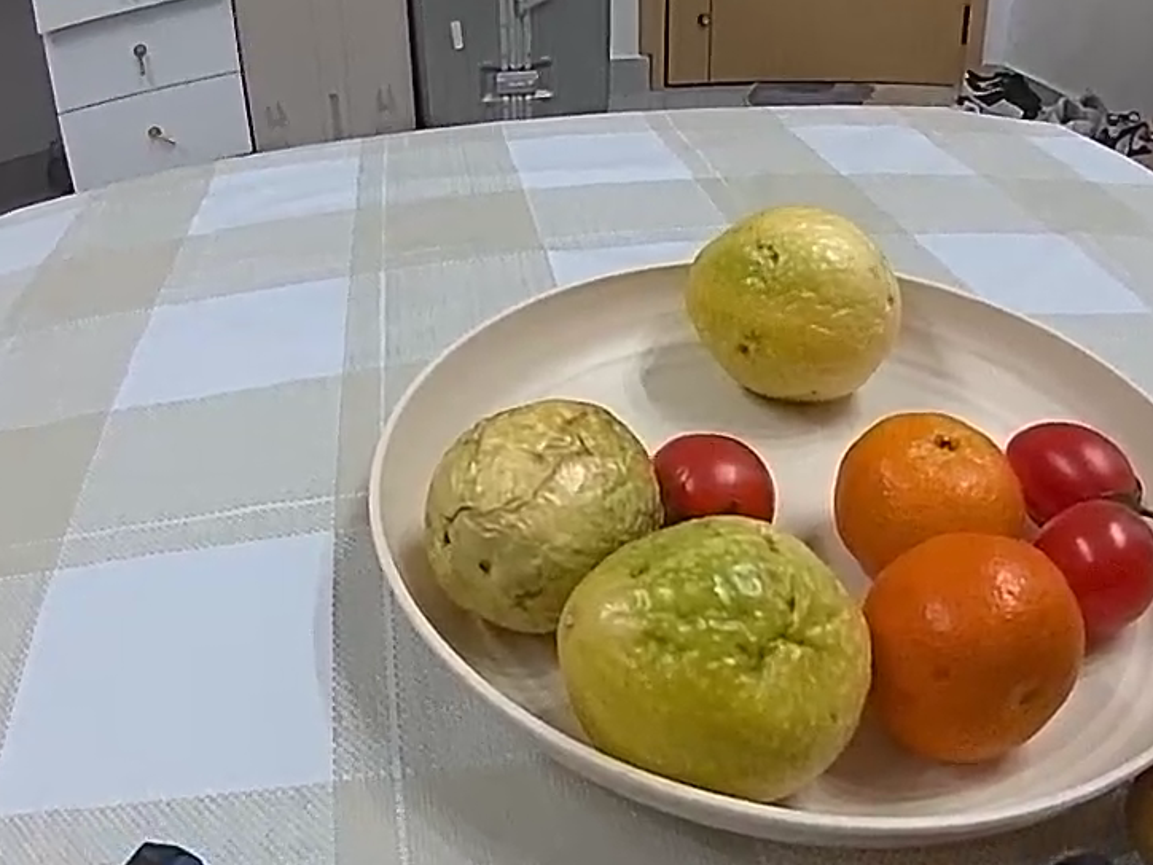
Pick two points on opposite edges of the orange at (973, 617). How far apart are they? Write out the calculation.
Real size: about 4.6 cm
Edge pixels: (968, 536), (984, 760)
Apparent size = sqrt((984 - 968)^2 + (760 - 536)^2) = 225 px
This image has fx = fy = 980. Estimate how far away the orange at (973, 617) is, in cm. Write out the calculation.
Depth = focal length * real size / apparent size = 980 * 4.6 / 225 = 20.0 cm
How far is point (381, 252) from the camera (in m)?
0.419
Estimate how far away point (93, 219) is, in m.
0.491
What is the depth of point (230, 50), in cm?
201.8
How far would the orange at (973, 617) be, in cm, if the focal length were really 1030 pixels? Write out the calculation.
Depth = focal length * real size / apparent size = 1030 * 4.6 / 225 = 21.1 cm
